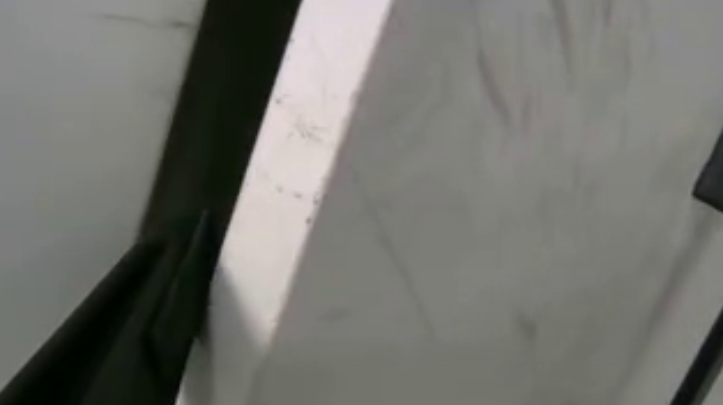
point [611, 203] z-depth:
16 centimetres
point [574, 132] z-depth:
14 centimetres
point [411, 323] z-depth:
14 centimetres
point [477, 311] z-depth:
15 centimetres
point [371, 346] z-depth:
13 centimetres
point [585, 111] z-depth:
14 centimetres
